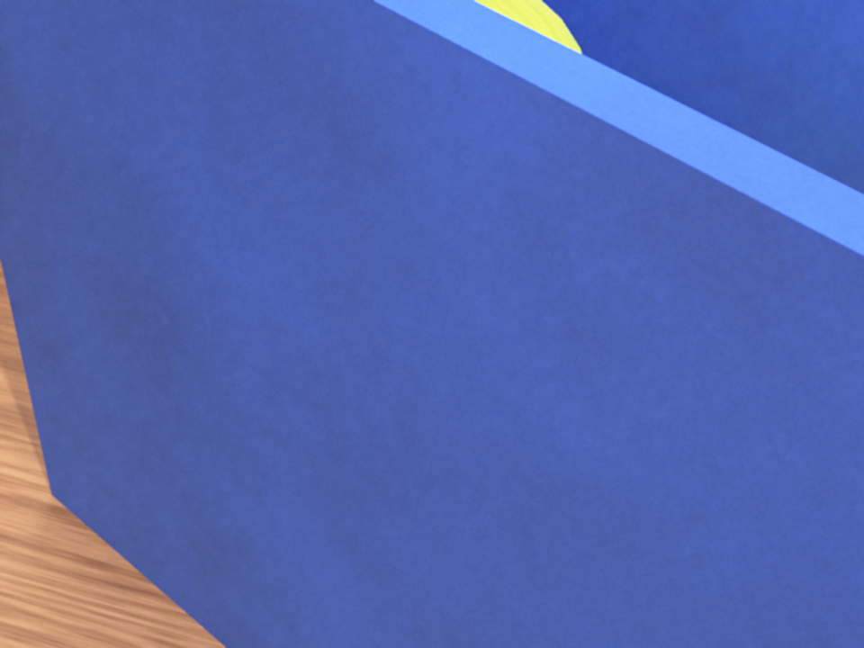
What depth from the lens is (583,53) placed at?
1.298ft

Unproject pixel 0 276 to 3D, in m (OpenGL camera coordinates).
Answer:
(-0.156, 0.017, -0.440)

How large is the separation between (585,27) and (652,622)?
237 millimetres

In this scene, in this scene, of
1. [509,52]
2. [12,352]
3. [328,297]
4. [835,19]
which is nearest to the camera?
[509,52]

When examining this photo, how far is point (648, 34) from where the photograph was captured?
0.375m

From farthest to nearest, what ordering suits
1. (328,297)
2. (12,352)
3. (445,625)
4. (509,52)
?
(12,352), (445,625), (328,297), (509,52)

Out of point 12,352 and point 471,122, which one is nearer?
point 471,122

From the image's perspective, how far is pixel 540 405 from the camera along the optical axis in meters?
0.193

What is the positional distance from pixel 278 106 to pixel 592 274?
0.062 m

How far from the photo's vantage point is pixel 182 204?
0.234 m

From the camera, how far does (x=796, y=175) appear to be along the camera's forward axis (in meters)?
0.150

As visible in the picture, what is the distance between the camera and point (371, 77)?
7.08 inches

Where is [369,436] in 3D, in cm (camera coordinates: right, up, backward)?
(-1.2, -2.2, -23.2)

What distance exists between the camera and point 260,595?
1.005 ft

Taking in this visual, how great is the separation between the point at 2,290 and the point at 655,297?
327mm

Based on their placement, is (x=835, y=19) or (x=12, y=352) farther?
(x=12, y=352)

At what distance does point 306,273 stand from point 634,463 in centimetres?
6.9

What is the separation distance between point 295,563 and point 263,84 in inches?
5.02

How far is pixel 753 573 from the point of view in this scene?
180 mm

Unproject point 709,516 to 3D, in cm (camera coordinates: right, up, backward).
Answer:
(4.1, -2.8, -18.0)

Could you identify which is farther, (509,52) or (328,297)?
(328,297)

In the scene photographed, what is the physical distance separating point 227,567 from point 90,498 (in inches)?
2.48

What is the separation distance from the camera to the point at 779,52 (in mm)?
349
